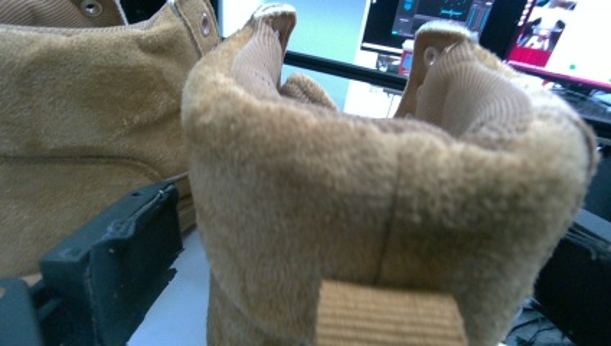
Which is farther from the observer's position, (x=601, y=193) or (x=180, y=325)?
(x=601, y=193)

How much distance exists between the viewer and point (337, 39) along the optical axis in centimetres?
144.0

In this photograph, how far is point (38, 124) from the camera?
100 mm

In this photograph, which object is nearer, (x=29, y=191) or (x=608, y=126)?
(x=29, y=191)

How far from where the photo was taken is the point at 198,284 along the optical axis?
0.18 meters

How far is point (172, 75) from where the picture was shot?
13.1 cm

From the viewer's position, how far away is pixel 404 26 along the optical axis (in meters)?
1.34

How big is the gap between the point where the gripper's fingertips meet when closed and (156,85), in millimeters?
81

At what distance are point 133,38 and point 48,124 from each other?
0.137ft

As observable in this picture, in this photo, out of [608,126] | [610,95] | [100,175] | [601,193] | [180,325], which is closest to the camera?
[100,175]

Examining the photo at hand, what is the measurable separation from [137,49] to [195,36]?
0.102 feet

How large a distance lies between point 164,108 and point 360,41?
1.44 metres

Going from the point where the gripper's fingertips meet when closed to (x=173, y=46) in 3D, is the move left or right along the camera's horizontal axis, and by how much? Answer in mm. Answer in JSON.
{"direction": "left", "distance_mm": 63}

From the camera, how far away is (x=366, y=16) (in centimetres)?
136.3

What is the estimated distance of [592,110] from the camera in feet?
3.66

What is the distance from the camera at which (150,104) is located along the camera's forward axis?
125 mm

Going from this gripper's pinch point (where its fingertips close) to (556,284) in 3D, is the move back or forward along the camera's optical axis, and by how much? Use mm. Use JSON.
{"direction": "back", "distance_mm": 43}

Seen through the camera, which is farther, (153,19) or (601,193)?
(601,193)

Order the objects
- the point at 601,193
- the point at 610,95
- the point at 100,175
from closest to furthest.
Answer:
the point at 100,175 → the point at 610,95 → the point at 601,193

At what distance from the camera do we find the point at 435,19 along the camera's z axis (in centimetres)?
130.9

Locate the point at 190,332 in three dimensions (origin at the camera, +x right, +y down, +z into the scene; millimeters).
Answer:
(-57, 80, 156)

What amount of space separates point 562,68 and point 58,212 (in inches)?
63.31

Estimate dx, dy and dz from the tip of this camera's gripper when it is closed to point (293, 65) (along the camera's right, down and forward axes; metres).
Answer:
(-0.046, -0.347, 0.885)

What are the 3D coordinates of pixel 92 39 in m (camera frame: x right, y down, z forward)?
(-0.071, -0.045, 0.105)

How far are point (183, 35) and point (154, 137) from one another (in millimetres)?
45

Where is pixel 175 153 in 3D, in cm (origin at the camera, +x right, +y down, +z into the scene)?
(-6.2, -0.9, 14.9)
